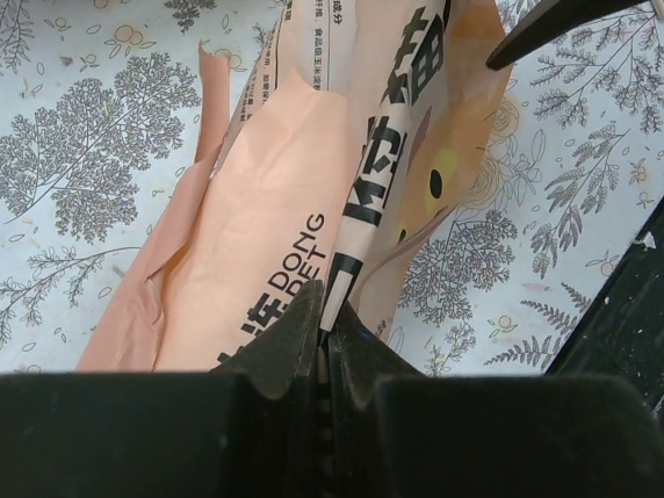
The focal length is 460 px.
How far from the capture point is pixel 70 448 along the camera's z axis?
31 millimetres

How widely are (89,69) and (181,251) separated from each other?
0.173 metres

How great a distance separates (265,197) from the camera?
0.168m

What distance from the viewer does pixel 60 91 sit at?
0.263 meters

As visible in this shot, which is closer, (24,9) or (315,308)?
(315,308)

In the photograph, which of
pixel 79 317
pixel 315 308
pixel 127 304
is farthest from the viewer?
pixel 79 317

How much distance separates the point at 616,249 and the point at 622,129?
0.250 feet

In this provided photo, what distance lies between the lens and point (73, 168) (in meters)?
0.262

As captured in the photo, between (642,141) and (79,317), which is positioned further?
(642,141)

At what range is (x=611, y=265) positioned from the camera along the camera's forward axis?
280 mm

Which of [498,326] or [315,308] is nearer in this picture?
[315,308]

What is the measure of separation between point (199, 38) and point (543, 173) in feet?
0.741

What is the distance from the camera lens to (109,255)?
10.28 inches

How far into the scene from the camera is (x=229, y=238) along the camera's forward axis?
16.3 centimetres

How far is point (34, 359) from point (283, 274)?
19.0 centimetres

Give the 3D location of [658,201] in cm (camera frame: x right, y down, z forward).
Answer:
(20.6, -3.0, 28.4)

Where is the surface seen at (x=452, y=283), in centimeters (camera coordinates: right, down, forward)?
(7.2, 2.1, 27.4)

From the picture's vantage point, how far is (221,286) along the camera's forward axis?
0.157 meters

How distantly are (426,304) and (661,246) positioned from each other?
157mm

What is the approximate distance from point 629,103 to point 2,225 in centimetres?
38.8

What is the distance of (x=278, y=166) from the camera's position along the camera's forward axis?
173 millimetres

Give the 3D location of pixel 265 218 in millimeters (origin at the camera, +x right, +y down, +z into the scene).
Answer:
(-24, -11, 165)

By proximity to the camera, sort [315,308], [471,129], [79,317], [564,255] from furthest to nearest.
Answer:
[564,255] > [79,317] > [471,129] > [315,308]
